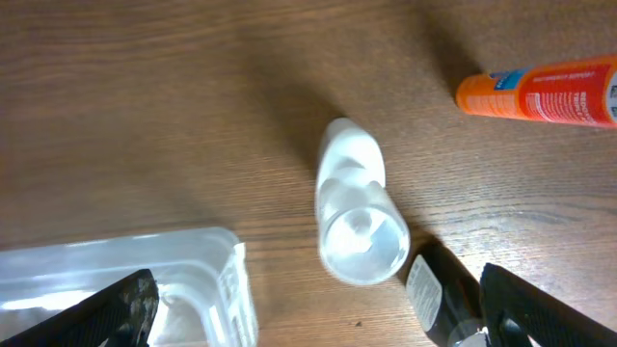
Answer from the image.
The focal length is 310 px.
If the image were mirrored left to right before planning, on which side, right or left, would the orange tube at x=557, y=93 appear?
Left
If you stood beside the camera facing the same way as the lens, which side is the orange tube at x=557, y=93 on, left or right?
Right
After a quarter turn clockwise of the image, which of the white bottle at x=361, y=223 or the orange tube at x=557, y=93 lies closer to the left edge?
The white bottle
